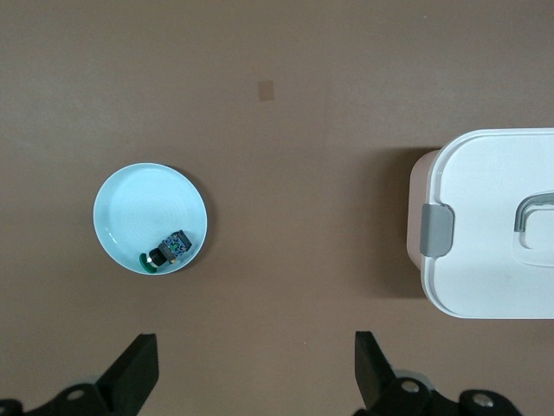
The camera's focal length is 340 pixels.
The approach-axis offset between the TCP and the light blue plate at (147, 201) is 39.5 cm.
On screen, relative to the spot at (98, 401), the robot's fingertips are higher.
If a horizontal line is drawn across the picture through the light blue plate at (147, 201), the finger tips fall below it.
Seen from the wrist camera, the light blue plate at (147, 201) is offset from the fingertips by 20.9 cm left.
